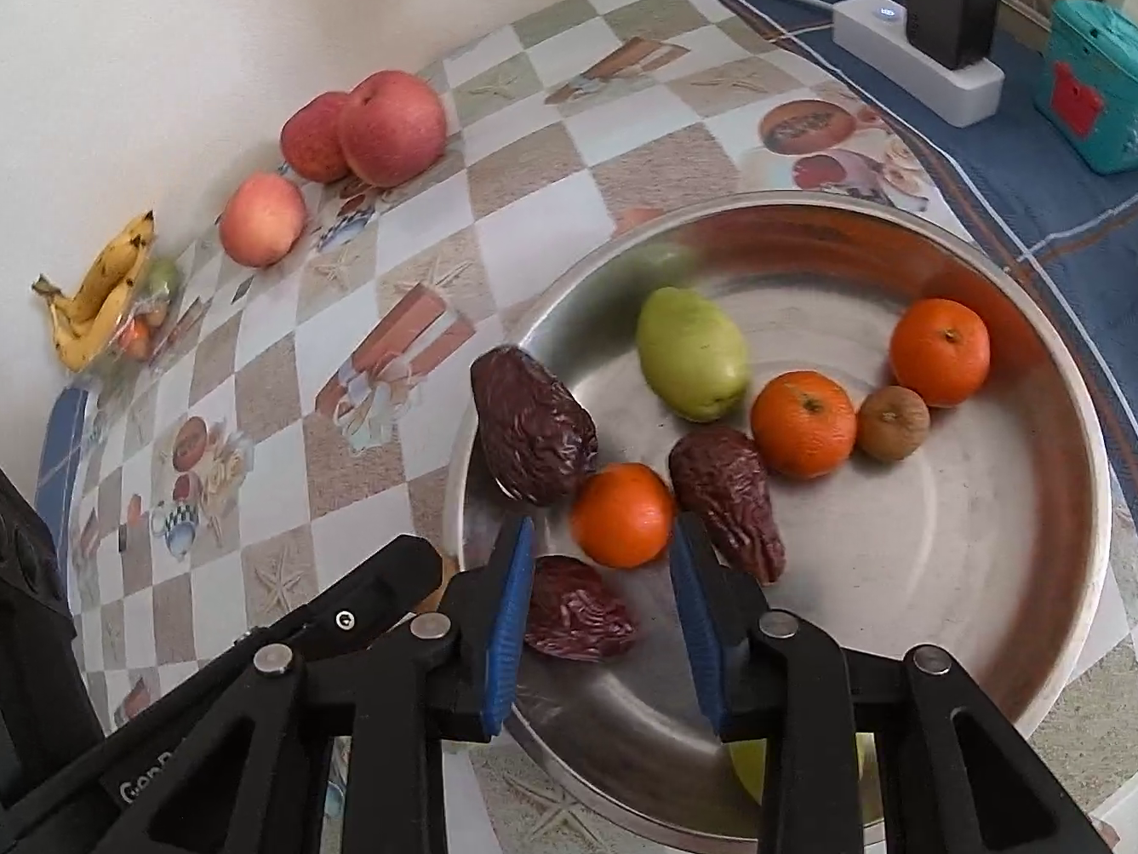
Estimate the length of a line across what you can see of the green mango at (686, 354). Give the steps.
Actual span ≈ 3.8 cm
Opposite edges: (643, 373), (740, 332)
Span in the image = √((740 - 643)² + (373 - 332)²) = 105 px
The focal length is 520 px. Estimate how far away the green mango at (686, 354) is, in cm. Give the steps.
Depth = focal length × actual span / span in the image = 520 × 3.8 / 105 = 18.8 cm
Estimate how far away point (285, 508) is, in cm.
24.7
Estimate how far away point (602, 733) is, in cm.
15.0
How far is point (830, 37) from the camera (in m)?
0.269
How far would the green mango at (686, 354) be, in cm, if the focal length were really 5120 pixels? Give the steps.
Depth = focal length × actual span / span in the image = 5120 × 3.8 / 105 = 185.3 cm
